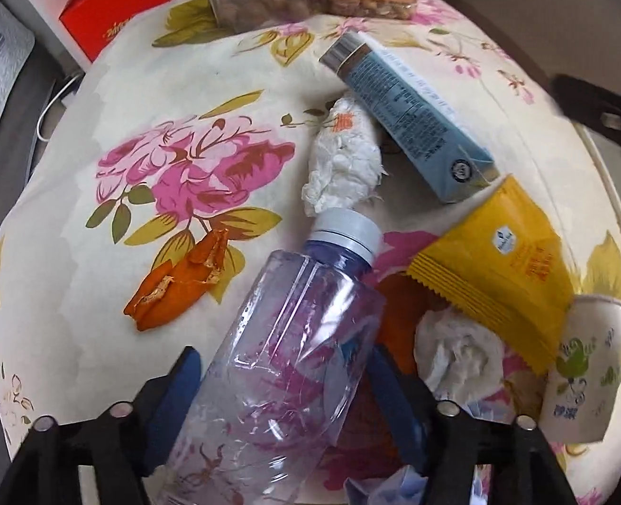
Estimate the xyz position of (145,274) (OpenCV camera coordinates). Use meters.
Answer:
(-0.096, 0.011, 0.151)

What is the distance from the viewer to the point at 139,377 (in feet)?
0.442

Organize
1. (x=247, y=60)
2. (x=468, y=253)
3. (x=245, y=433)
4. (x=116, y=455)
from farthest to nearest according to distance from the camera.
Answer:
(x=247, y=60) > (x=468, y=253) > (x=245, y=433) > (x=116, y=455)

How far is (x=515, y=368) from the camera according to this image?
0.133 metres

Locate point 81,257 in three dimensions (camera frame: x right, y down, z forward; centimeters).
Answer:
(-15.6, 0.0, 15.6)

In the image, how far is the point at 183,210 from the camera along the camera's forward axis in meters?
0.162

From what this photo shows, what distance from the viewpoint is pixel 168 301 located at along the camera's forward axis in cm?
13.2

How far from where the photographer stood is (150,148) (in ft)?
0.587

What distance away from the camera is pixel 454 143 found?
11.9cm

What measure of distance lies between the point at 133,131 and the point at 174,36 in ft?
0.429

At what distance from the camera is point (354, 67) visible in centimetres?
14.4

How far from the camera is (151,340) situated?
0.141m

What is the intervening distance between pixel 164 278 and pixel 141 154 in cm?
10.8

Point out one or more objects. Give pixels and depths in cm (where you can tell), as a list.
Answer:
- yellow packet (498, 272): 11.2 cm
- paper cup (583, 377)
- crushed clear plastic bottle (286, 366)
- blue carton (410, 115): 13.0 cm

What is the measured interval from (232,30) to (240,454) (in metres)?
0.317

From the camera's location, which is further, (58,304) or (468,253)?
(58,304)

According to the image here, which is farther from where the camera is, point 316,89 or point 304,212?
point 316,89

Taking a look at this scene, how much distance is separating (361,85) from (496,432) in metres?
0.169
